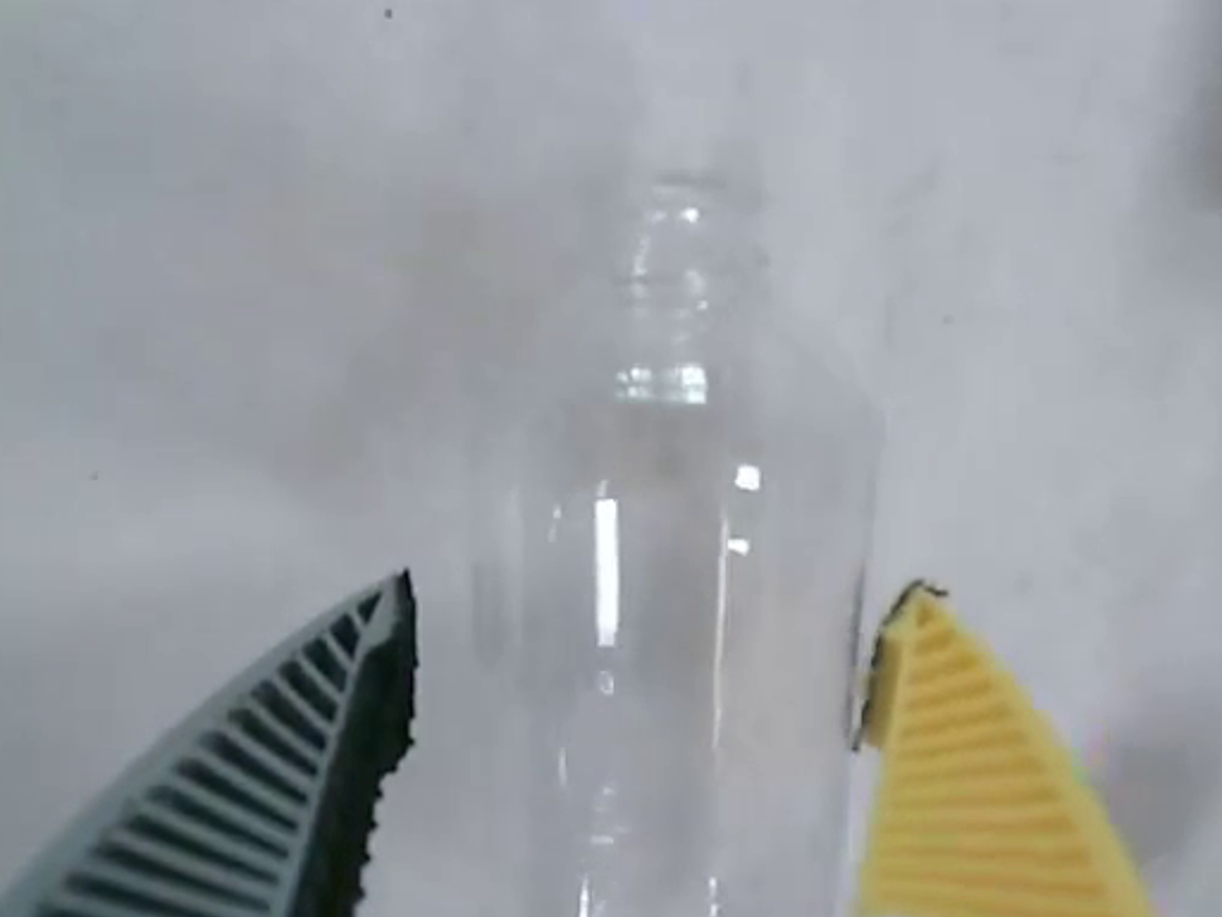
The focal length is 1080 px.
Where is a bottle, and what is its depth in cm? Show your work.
Pixel: (671, 514)
Opposite edges: (473, 595), (858, 595)
Apparent size = 858 - 473 = 385 px
Physical size ≈ 4.8 cm
Depth = focal length · physical size / apparent size = 1080 · 4.8 / 385 = 13.5 cm
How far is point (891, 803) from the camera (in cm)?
9.2
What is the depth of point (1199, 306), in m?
0.125
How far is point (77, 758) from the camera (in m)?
0.154
